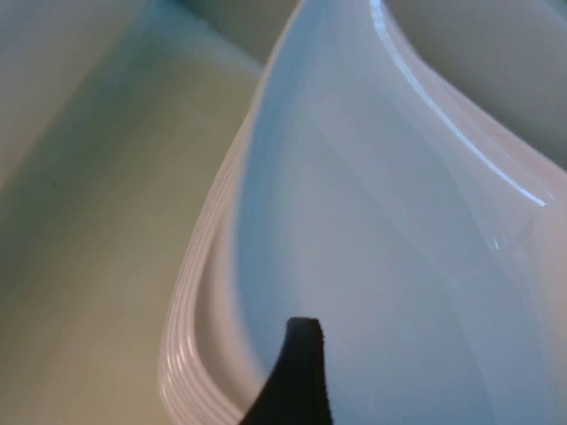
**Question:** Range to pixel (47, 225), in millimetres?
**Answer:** ~271 mm

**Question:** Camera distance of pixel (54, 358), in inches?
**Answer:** ~10.0 in

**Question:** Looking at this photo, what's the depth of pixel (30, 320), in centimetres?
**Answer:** ~25.3 cm

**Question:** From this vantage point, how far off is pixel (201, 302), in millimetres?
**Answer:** ~203 mm

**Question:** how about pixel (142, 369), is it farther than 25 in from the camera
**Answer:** no

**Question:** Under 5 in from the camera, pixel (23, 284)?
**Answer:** no

